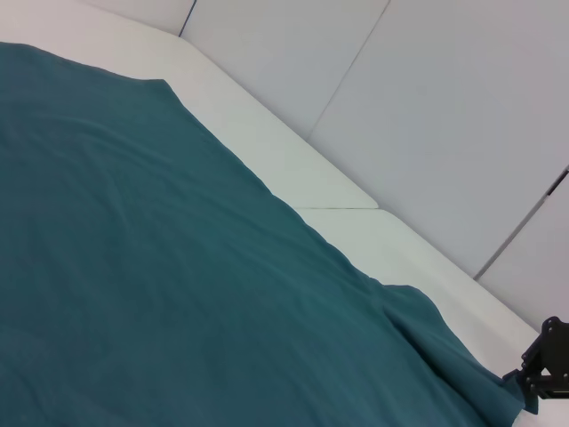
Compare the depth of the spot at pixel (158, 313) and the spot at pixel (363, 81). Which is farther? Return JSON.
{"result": "spot at pixel (363, 81)"}
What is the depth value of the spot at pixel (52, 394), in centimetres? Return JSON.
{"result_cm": 27.5}
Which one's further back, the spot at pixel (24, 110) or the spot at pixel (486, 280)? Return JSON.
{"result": "spot at pixel (486, 280)"}
